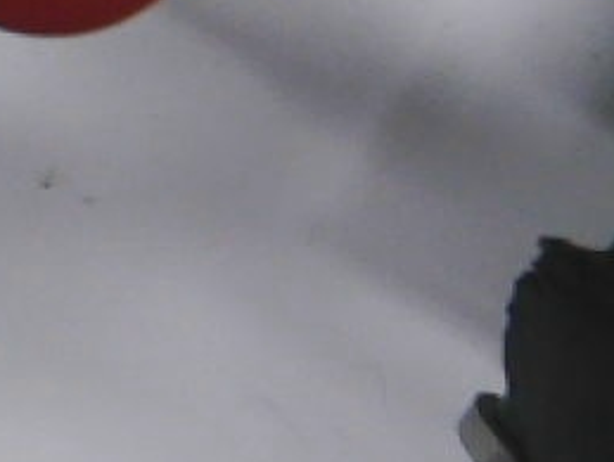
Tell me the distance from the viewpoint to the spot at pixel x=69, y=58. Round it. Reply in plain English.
Relative to the camera, the spot at pixel x=69, y=58 sits at a depth of 20 cm.

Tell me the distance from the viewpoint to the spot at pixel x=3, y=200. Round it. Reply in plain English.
Relative to the camera, the spot at pixel x=3, y=200 sits at a depth of 21 cm.

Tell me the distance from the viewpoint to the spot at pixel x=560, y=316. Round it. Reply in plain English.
Relative to the camera, the spot at pixel x=560, y=316 sits at a depth of 12 cm.

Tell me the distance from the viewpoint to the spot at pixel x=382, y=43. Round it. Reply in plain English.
Relative to the camera, the spot at pixel x=382, y=43 sits at a depth of 21 cm.

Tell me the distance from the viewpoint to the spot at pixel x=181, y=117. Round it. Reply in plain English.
Relative to the camera, the spot at pixel x=181, y=117 sits at a depth of 21 cm.

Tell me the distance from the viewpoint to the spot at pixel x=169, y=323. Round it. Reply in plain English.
Relative to the camera, the spot at pixel x=169, y=323 sits at a depth of 22 cm.

